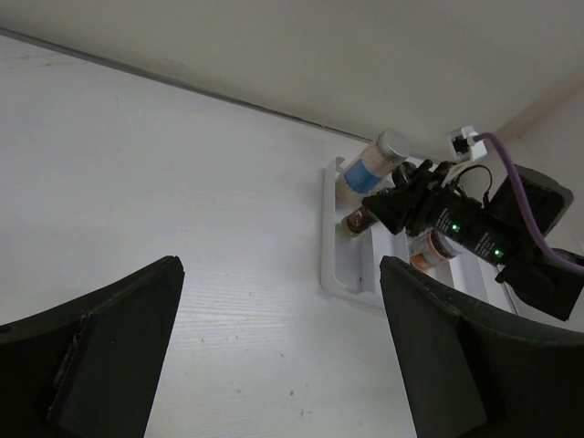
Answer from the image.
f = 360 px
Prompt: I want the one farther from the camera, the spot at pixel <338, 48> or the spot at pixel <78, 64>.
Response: The spot at pixel <338, 48>

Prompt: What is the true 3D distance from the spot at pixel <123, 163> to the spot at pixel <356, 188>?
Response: 36.8 centimeters

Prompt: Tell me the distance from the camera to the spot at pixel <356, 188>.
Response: 62.3 centimeters

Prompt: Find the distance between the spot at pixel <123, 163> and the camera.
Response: 48.5 centimeters

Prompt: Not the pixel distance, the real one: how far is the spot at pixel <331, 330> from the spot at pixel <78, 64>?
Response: 54.4 centimeters

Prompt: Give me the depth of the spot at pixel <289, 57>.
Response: 61.0 centimeters

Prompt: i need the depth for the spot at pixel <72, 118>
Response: 47.9 centimeters

